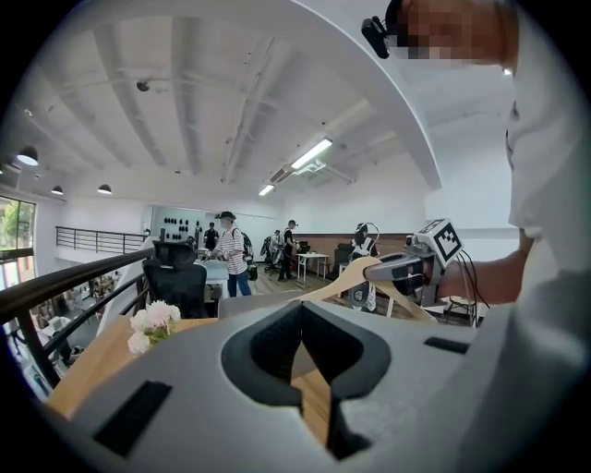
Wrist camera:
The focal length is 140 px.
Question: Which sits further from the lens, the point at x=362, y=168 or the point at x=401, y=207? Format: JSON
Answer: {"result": "point at x=362, y=168"}

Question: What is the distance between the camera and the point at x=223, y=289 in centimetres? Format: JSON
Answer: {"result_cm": 138}

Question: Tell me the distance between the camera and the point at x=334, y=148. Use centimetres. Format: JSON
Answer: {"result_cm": 268}

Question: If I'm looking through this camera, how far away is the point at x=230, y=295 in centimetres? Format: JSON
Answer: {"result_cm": 206}

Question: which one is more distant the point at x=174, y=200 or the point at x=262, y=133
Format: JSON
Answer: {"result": "point at x=174, y=200"}

